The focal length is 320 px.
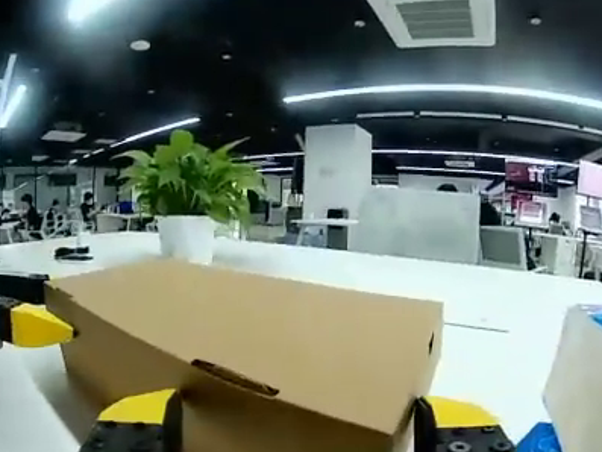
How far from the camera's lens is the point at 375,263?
0.922 meters

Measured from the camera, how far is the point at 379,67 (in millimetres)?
3268

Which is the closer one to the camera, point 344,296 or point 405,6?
point 344,296

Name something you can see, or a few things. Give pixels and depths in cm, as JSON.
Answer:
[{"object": "potted green plant", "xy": [184, 197], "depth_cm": 70.8}, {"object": "box", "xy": [263, 357], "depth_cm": 11.3}]

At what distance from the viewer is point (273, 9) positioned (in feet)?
7.684

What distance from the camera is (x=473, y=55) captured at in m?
2.569

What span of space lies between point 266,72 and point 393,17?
1882 mm

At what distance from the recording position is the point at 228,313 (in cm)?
15.5

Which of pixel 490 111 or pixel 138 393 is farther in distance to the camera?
pixel 490 111

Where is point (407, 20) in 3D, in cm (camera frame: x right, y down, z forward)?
(87.7, -170.9, 212.8)

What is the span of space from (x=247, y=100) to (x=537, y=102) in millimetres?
4268

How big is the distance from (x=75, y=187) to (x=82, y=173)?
31.2cm

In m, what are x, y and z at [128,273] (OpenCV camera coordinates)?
(-0.139, 0.036, 0.228)

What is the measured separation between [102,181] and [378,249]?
6.027 meters

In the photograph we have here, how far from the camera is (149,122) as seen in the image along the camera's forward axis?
16.268 feet

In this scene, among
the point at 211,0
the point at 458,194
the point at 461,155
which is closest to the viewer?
the point at 458,194

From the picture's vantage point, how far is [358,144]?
5.944 meters

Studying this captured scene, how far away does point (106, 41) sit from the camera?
246.7 cm
